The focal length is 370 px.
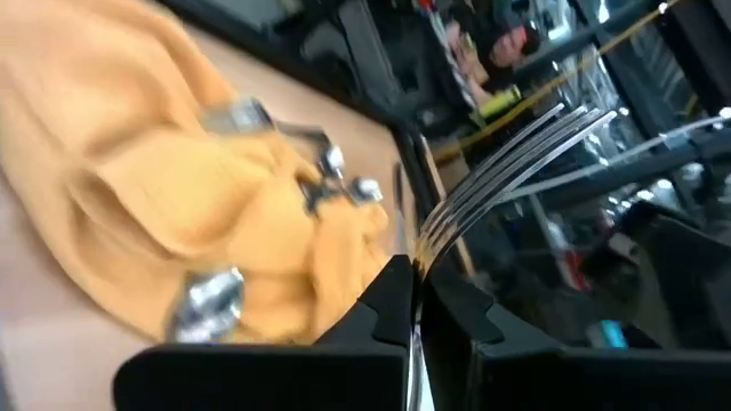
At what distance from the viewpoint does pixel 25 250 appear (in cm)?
18.0

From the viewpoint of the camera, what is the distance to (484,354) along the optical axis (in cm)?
5.4

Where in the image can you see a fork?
(441, 230)

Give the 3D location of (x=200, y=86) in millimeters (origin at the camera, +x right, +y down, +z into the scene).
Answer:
(-134, -99, 293)

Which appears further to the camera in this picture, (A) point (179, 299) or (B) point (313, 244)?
(B) point (313, 244)

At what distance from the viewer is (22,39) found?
0.19 meters

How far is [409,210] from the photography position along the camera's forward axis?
0.60 metres

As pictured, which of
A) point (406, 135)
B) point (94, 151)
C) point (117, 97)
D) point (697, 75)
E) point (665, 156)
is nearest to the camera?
point (94, 151)

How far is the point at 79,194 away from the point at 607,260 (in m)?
0.28

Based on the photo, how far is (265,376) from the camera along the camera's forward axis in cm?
3.5

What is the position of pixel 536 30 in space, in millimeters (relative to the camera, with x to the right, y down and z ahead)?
(1323, -1420, 2897)

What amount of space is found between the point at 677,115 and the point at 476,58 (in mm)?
1521

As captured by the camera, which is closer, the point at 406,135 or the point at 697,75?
the point at 406,135

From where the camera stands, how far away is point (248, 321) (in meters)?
0.25

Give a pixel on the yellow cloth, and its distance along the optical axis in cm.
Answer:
[149,195], 19.6 cm

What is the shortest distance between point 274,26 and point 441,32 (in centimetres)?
113.2

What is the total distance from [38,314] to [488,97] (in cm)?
288.9

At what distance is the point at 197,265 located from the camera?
0.21 metres

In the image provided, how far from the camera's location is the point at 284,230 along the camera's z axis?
0.869ft
